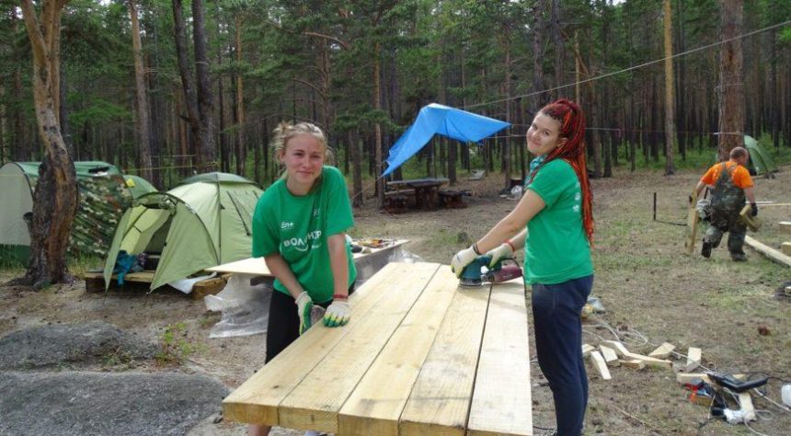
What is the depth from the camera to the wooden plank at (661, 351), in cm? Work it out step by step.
Edge pixels: (647, 355), (675, 346)
True size across the view ≈ 23.2 cm
Size in the image = √((675 - 647)² + (355 - 346)²) = 29 px
Focal length ≈ 540 px
Depth = focal length · true size / size in the image = 540 · 23.2 / 29 = 432.0 cm
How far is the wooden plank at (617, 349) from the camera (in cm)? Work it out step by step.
Edge pixels: (605, 340), (628, 356)
True size across the view ≈ 22.7 cm
Size in the image = √((628 - 605)² + (356 - 340)²) = 28 px
Depth = focal length · true size / size in the image = 540 · 22.7 / 28 = 437.8 cm
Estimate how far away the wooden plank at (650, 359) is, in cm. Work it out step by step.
Edge pixels: (623, 355), (672, 365)
True size across the view ≈ 37.3 cm
Size in the image = √((672 - 623)² + (365 - 355)²) = 50 px
Depth = focal length · true size / size in the image = 540 · 37.3 / 50 = 402.8 cm
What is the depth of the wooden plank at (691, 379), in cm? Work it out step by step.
Edge pixels: (676, 378), (709, 378)
True size across the view ≈ 22.6 cm
Size in the image = 709 - 676 = 33 px
Depth = focal length · true size / size in the image = 540 · 22.6 / 33 = 369.8 cm
